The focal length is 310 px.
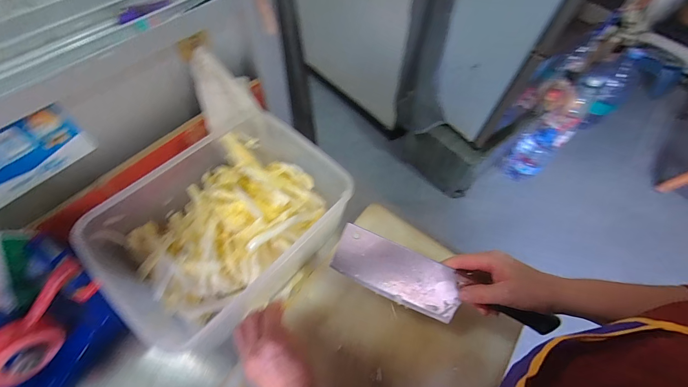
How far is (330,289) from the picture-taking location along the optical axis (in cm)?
48.4

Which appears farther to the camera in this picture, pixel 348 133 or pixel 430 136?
pixel 348 133

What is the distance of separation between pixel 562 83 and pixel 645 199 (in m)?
0.848

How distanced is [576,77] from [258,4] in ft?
5.514

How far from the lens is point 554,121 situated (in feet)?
5.361

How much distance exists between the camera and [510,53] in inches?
51.71

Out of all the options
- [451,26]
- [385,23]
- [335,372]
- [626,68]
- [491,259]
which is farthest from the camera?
[626,68]

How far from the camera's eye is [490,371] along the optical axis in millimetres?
440

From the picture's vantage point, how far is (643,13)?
170.9 centimetres

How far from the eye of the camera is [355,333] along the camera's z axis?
45.7cm

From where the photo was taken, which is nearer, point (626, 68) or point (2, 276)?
point (2, 276)

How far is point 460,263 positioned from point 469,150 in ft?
3.457

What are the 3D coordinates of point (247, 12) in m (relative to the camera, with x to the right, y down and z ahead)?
(-0.153, -0.288, 0.492)

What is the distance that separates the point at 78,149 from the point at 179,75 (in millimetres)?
183

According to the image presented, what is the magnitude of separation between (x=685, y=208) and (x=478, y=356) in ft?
6.623

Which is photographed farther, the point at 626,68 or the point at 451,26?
the point at 626,68

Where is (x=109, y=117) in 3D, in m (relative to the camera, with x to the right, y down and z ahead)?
(-0.373, -0.121, 0.492)

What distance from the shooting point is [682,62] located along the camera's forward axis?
1.926m

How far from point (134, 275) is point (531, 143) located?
1829mm

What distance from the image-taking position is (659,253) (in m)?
1.611

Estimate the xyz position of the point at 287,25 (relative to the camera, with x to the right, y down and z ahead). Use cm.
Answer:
(-10.4, -31.1, 57.2)

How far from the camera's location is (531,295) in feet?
1.119

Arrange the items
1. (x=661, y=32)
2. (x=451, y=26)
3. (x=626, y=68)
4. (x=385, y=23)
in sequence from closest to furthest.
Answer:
(x=451, y=26), (x=385, y=23), (x=626, y=68), (x=661, y=32)
